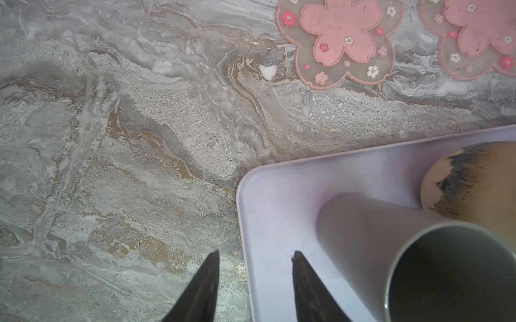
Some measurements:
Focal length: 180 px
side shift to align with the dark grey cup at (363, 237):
right: 7.7 cm
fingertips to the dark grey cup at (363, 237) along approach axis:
2.9 cm
